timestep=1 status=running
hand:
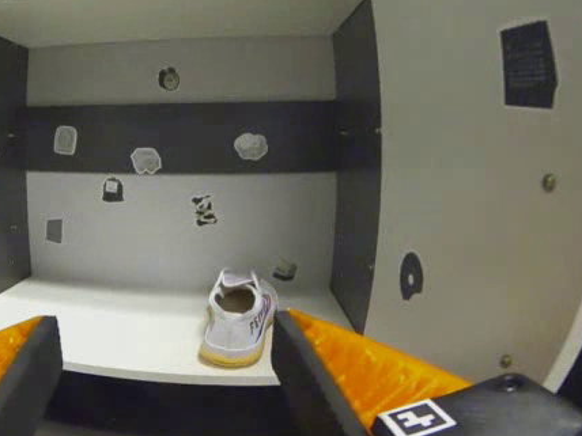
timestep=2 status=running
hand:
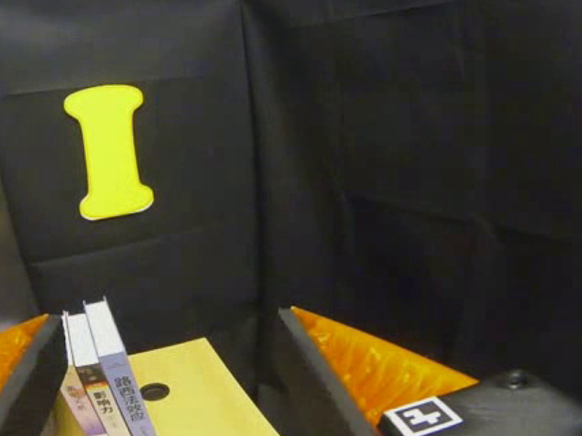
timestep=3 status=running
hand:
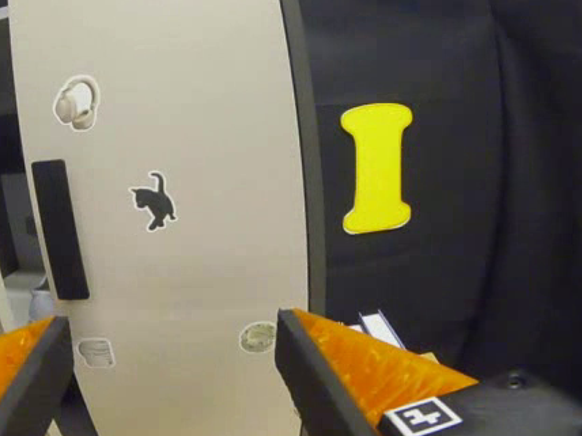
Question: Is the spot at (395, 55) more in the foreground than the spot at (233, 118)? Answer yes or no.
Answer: No

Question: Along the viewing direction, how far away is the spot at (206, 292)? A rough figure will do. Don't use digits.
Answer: Seventeen inches

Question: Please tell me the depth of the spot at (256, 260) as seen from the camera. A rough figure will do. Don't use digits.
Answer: Seventeen inches

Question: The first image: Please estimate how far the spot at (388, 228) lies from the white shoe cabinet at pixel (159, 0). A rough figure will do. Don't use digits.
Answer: Fourteen inches

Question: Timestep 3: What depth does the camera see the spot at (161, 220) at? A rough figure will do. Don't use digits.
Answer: Sixteen inches

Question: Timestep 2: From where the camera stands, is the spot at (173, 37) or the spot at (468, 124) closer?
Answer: The spot at (468, 124)

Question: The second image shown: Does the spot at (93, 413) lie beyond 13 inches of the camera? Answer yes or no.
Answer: Yes

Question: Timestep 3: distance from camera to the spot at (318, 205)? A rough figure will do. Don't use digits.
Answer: Seventeen inches

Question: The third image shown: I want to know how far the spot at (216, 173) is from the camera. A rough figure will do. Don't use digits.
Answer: Fifteen inches

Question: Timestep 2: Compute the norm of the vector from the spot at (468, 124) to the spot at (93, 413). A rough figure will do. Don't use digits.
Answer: Twenty-eight inches

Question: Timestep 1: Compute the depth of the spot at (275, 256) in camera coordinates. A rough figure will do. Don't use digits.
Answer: Twenty-seven inches

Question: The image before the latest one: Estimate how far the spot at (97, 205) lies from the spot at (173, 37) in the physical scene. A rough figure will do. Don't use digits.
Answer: Nineteen inches

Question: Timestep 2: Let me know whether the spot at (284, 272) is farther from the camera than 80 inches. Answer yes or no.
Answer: No

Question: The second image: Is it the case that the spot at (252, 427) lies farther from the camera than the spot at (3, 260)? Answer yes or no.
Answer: Yes

